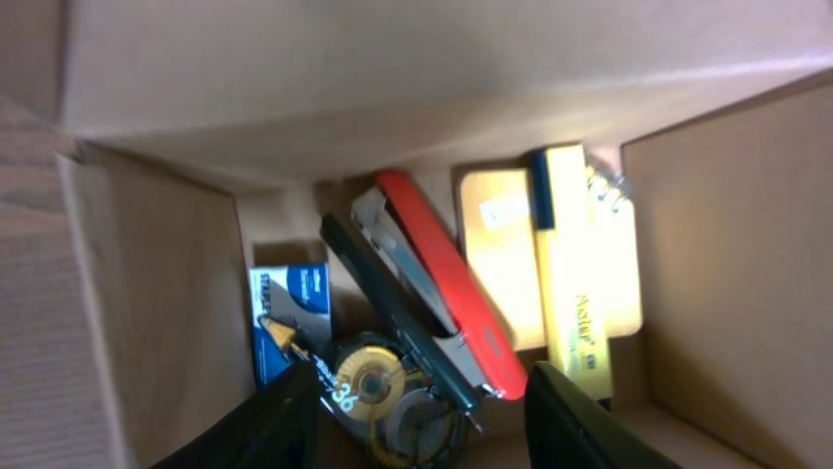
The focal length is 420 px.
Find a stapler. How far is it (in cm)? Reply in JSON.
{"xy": [414, 249], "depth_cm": 16.5}
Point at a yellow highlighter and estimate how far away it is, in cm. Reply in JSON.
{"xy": [565, 254], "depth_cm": 17.2}
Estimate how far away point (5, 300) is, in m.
0.17
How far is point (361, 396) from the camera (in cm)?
16.2
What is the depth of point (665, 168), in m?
0.18
